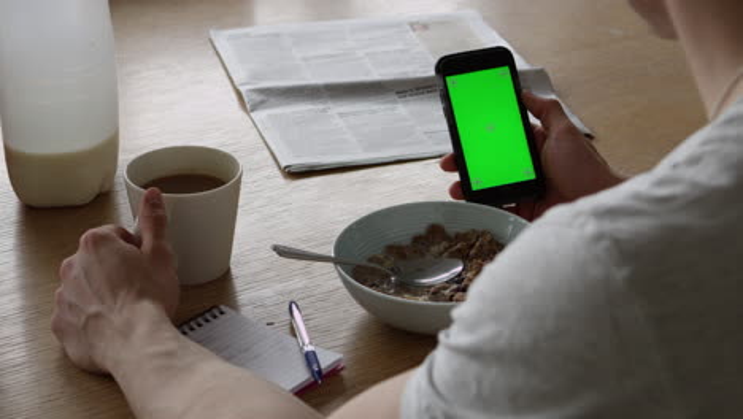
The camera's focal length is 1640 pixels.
Width-wise, the smartphone at (489, 127) comes in at 0.07 meters.
Width-wise, the white ceramic bowl at (402, 234) comes in at 0.14 meters.
Tip to tip, the newspaper at (354, 84) measures about 0.31 meters.
